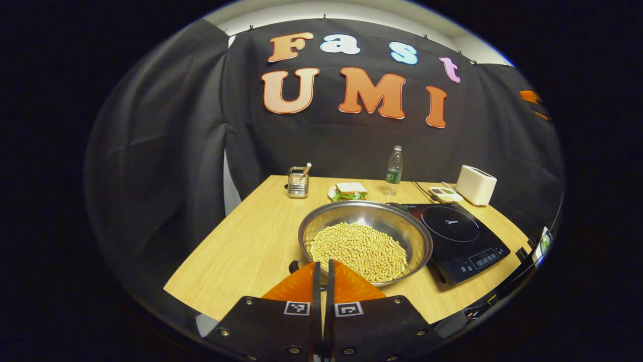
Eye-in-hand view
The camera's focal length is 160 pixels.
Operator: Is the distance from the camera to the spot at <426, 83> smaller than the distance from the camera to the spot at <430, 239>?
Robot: no
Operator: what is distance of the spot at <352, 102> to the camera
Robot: ~691 millimetres
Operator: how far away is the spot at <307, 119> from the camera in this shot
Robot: ~759 millimetres
